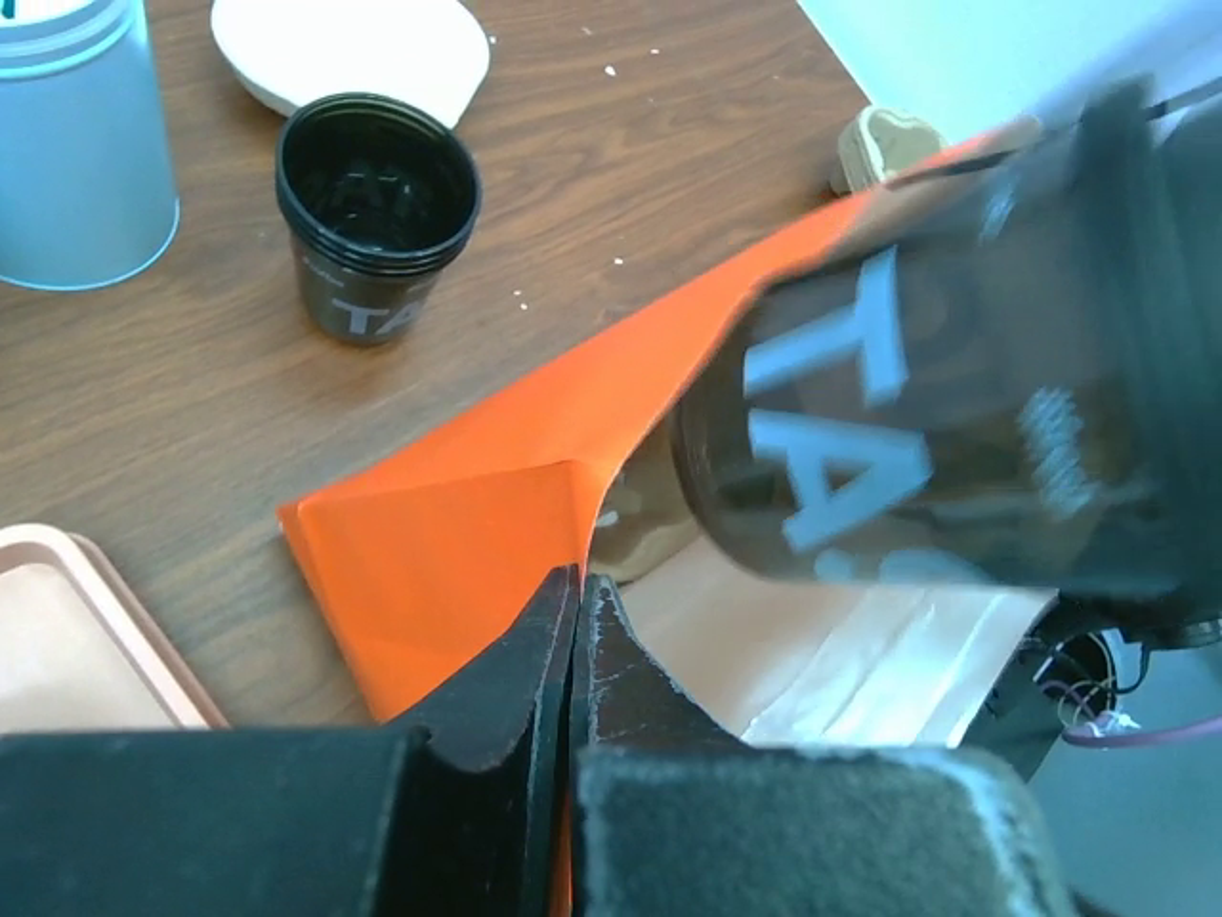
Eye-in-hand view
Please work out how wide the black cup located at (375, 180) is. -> ~8.8 cm
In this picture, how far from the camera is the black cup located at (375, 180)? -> ~38.6 cm
